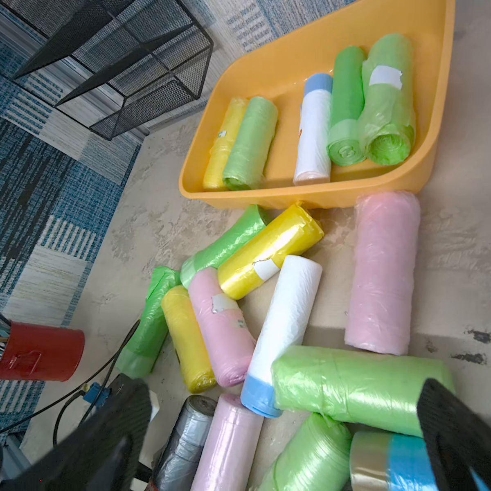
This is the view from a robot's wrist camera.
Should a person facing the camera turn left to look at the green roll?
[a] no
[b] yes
[b] yes
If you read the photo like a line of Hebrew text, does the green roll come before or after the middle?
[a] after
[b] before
[b] before
